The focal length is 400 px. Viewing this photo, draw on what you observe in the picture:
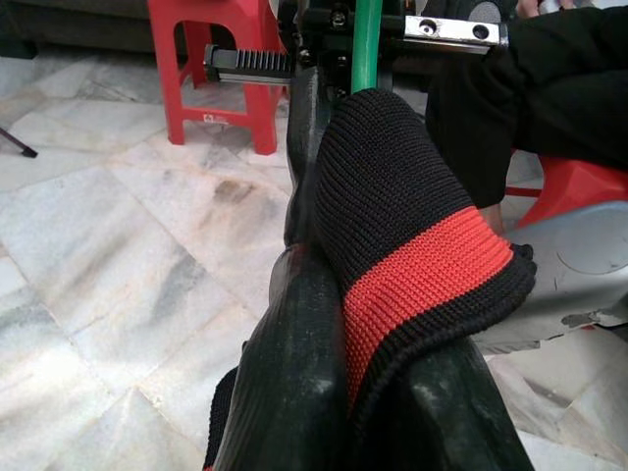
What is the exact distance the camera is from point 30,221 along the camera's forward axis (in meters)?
1.027

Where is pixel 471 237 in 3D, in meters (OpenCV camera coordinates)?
(0.025, 0.001, 0.063)

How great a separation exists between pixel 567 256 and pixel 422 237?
263 mm

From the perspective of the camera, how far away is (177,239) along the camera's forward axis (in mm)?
1038

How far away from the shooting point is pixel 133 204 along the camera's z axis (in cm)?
109.0

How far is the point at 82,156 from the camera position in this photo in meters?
1.181

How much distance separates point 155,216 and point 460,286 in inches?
44.04

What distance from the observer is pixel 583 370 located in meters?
0.888

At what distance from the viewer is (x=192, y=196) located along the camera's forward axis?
1129 mm

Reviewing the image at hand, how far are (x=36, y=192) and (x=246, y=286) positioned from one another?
0.659 m

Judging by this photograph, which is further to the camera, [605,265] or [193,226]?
[193,226]

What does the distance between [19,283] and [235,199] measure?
56.0cm

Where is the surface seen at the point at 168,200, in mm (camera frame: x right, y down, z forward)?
(-421, -93, 1112)

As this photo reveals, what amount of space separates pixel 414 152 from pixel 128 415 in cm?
89.0

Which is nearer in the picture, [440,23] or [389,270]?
[389,270]

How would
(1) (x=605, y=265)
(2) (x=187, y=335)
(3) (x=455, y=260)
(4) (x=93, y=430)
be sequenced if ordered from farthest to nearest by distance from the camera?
(2) (x=187, y=335) > (4) (x=93, y=430) > (1) (x=605, y=265) > (3) (x=455, y=260)

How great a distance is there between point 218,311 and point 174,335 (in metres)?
0.109

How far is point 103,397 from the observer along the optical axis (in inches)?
31.14

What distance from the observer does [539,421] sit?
0.820 meters

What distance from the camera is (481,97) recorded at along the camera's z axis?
609 millimetres

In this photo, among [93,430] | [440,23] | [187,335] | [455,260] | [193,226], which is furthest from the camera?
[193,226]

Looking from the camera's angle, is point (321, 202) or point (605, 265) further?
point (605, 265)

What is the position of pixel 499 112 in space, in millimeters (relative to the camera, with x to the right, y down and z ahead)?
(287, -190, 617)
